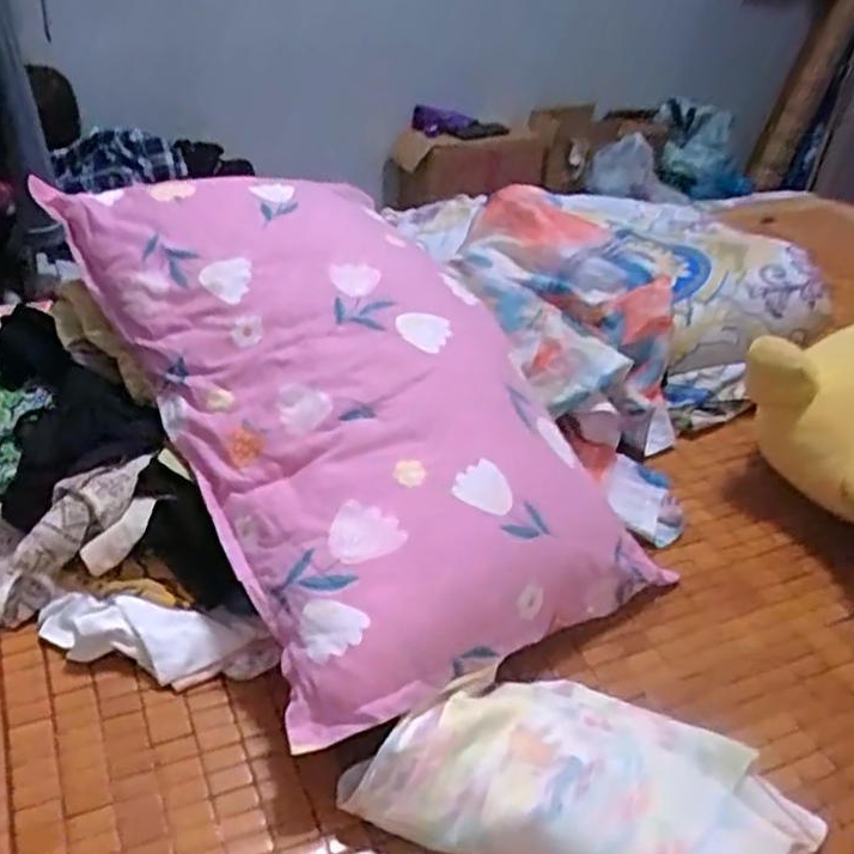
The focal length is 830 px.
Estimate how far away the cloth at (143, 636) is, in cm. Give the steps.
Opposite edges: (37, 623), (277, 663)
True size ≈ 21.4 cm
Size in the image = √((277 − 37)² + (663 − 623)²) = 243 px
Distance from the camera = focal length × true size ÷ size in the image = 830 × 21.4 ÷ 243 = 73.1 cm
